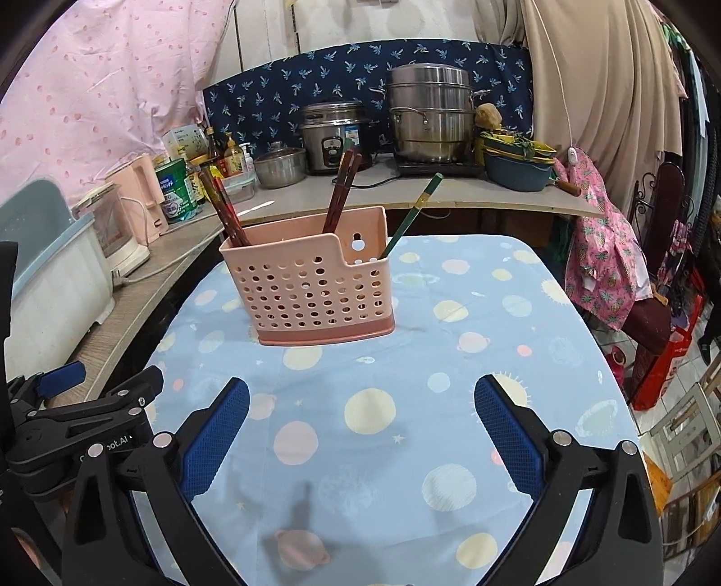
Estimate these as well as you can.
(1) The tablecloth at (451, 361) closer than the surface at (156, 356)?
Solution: yes
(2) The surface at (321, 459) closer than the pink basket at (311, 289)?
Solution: yes
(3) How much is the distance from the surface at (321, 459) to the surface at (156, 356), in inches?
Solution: About 12.9 inches.
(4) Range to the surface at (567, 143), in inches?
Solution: The depth is 30.6 inches.
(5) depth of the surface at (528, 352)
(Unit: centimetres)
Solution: I'd estimate 29.3 centimetres.
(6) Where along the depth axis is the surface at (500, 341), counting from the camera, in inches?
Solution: Depth: 12.3 inches.
